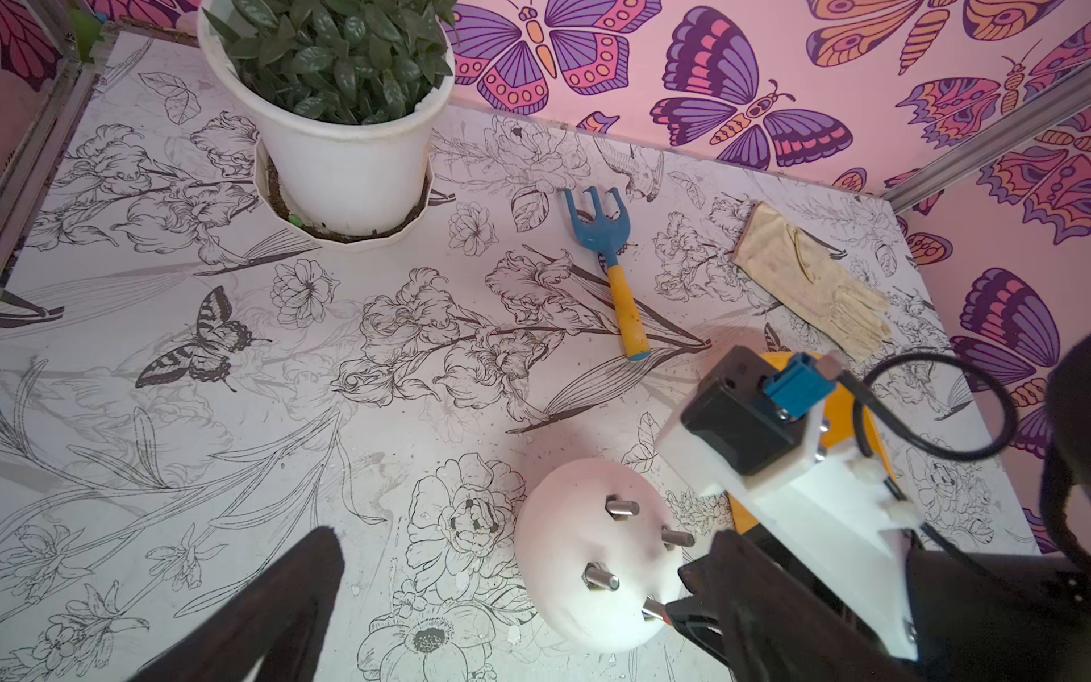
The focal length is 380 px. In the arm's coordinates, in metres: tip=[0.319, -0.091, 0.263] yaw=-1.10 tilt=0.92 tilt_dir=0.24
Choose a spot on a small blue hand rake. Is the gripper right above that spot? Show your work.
Small blue hand rake: pixel (611, 266)
Spot straight below the gripper: (440, 525)
Gap right in the picture ~ 0.169 m
Gap up in the picture ~ 0.252 m
Picture right, in the arm's axes = (cos(yaw), sin(yaw)) = (cos(-1.10), sin(-1.10)) = (0.454, -0.891)
Picture up, in the arm's axes = (-sin(yaw), cos(yaw)) = (0.891, 0.454)
Move = gap right * picture right + gap up * picture up = 0.169 * (0.454, -0.891) + 0.252 * (0.891, 0.454) = (0.301, -0.036) m
New position = tip + move = (0.319, -0.091) + (0.301, -0.036) = (0.620, -0.127) m
Length of the move = sqrt(0.301**2 + (-0.036)**2) = 0.303 m
Lined up (within 0.02 m)? 0.303 >= 0.02, so no
